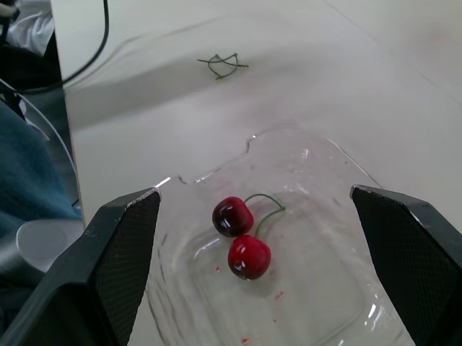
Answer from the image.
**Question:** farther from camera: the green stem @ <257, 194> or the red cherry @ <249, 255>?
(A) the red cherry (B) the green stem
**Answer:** (B) the green stem

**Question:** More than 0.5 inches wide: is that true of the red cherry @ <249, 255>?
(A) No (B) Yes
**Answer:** (B) Yes

